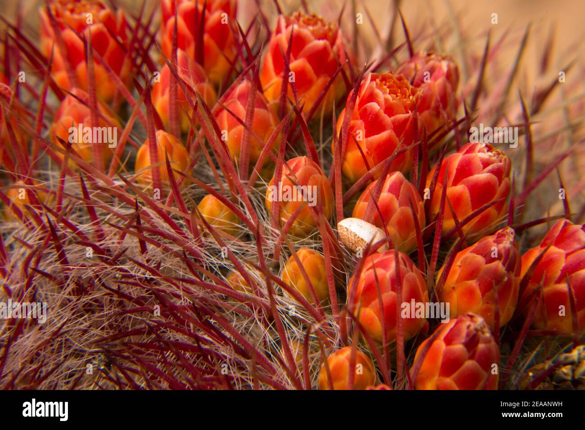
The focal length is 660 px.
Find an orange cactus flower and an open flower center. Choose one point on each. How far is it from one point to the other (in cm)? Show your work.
Orange cactus flower: at (379, 125), depth ~ 16.1 cm
Open flower center: at (315, 25), depth ~ 17.5 cm
Difference across the image ~ 3.2 cm
Depth difference = 17.5 - 16.1 = 1.4 cm
Distance = sqrt(difference across the image**2 + depth difference**2) = sqrt(3.2**2 + 1.4**2) = 3.5 cm
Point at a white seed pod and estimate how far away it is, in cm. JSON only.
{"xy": [360, 234], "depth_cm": 14.9}
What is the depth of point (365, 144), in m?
0.163
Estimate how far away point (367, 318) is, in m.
0.147
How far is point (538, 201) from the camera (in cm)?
20.4
